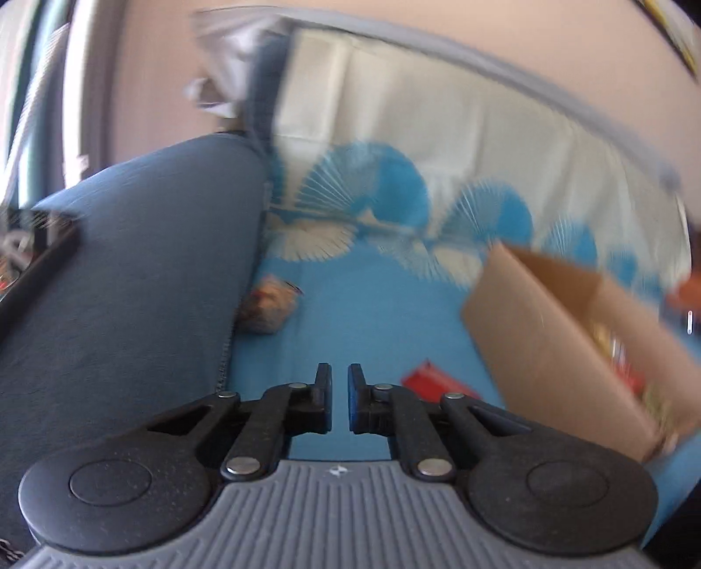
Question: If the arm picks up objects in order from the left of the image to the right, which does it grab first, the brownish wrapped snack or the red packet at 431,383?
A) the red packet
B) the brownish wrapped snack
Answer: B)

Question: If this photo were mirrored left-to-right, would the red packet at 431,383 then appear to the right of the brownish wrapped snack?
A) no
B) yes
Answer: A)

